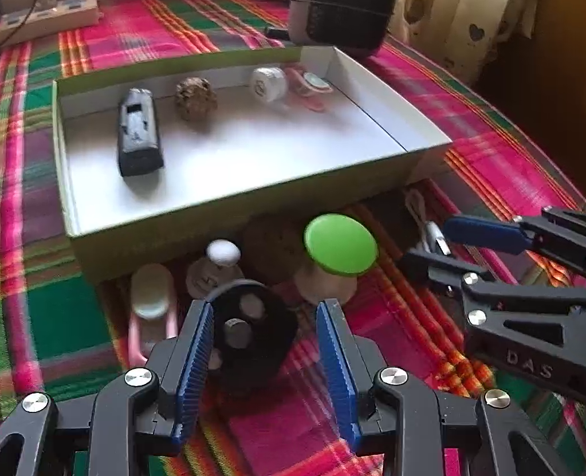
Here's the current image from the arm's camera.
the point at column 232, row 36 camera distance (inches) = 13.6
straight-line distance the point at column 143, row 320 to the point at column 275, row 260 (inches) = 2.5
the point at column 143, row 320 distance from lens (inches) = 4.8
the point at column 275, row 260 observed depth (inches) = 6.2
the point at column 232, row 36 / the point at column 30, row 193 distance (inches) = 11.2
the point at column 30, row 193-to-point at column 48, row 63 depth gap (inches) = 3.5
camera-to-point at column 295, row 251 distance (inches) = 6.3
point-to-point distance the point at column 48, row 63–the point at column 221, row 196 (inches) = 11.0
